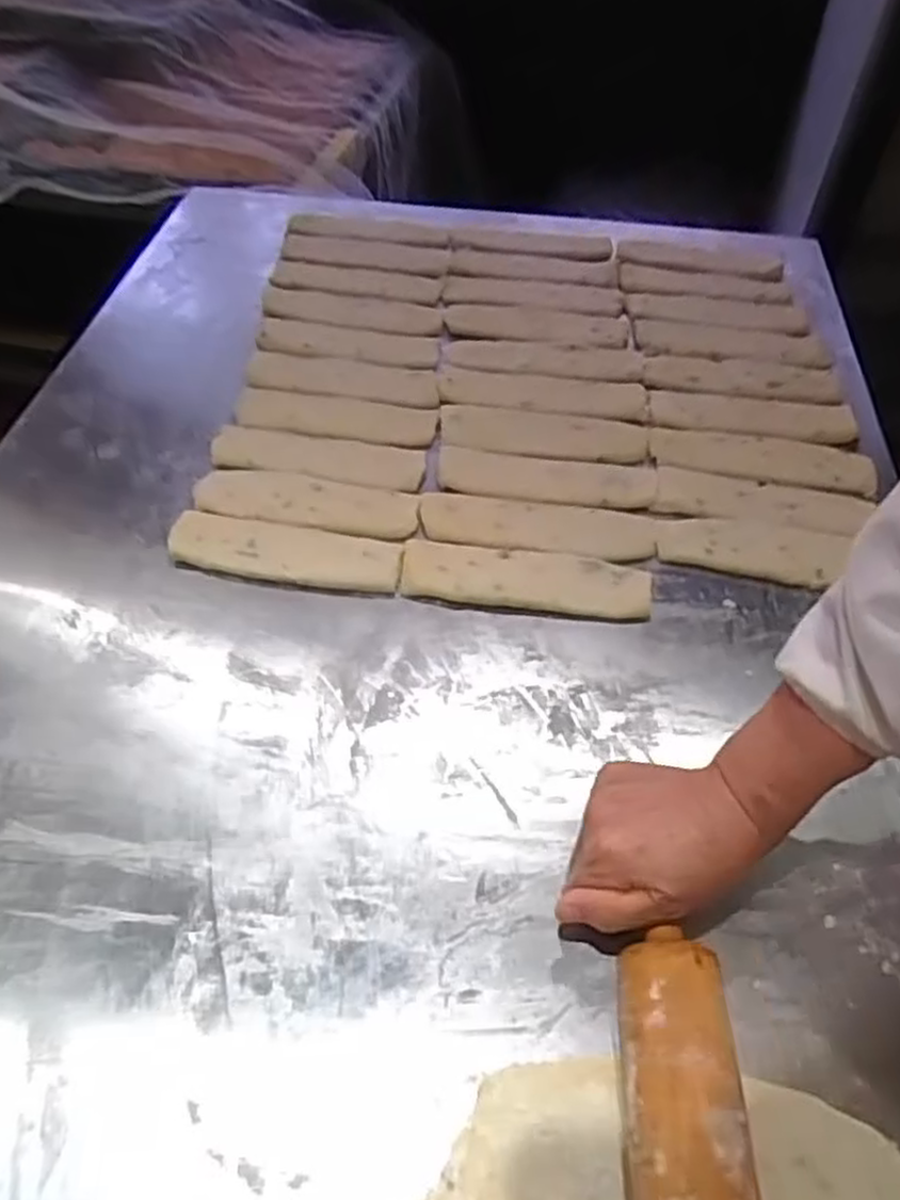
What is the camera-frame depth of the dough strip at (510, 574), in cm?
63.0
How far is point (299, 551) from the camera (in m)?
0.635
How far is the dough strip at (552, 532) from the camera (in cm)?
66.7
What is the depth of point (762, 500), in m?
0.686
